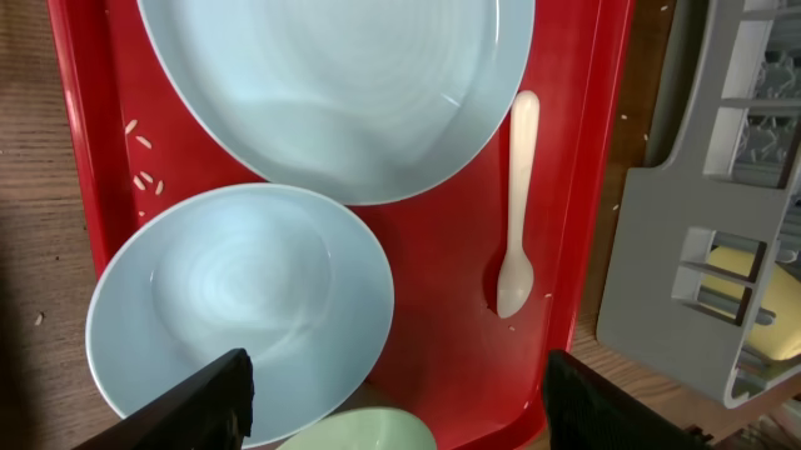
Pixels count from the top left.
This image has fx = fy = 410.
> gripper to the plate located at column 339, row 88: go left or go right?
left
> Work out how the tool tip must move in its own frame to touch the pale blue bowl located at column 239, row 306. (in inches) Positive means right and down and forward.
-3.2, 2.1, 3.7
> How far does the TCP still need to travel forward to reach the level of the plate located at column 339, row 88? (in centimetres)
13.8
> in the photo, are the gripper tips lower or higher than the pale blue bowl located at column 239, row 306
lower
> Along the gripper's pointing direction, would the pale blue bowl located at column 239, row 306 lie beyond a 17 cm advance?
no
